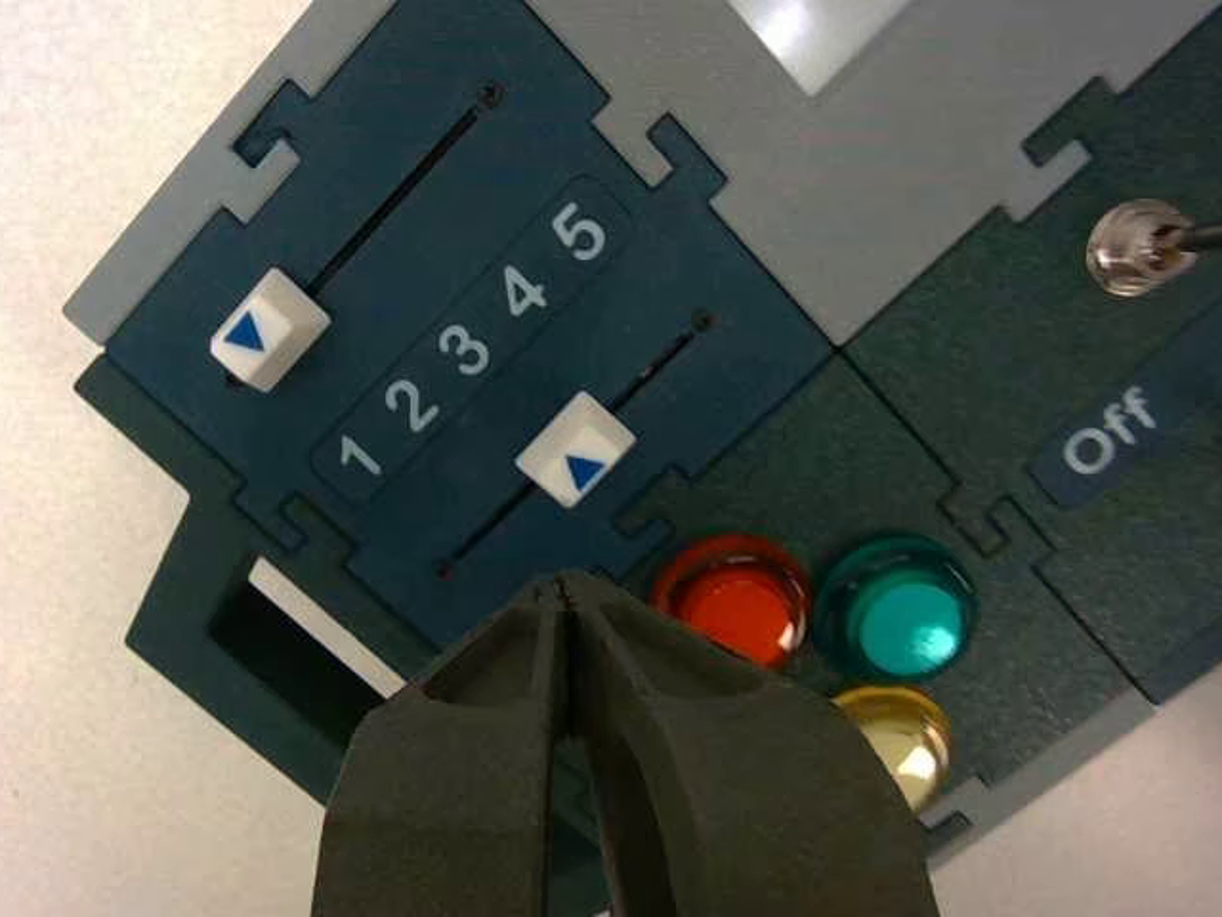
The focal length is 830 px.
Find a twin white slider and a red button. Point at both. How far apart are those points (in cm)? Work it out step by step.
Twin white slider: pixel (268, 329), depth ≈ 14.1 cm
Red button: pixel (732, 597), depth ≈ 16.1 cm
Offset across the image ≈ 9.8 cm
Depth offset = 16.1 - 14.1 = 2.0 cm
Straight-line distance = √(offset across the image² + depth offset²) = √(9.8² + 2.0²) = 10.0 cm
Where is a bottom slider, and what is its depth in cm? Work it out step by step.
Position in the image: (575, 449)
Edge pixels: (541, 488), (610, 414)
Span in the image = √((610 - 541)² + (488 - 414)²) = 101 px
Actual span ≈ 1.9 cm
Depth = focal length × actual span / span in the image = 830 × 1.9 / 101 = 15.6 cm
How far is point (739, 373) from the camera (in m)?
0.157
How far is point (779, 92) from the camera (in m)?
0.144
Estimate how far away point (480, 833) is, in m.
0.070
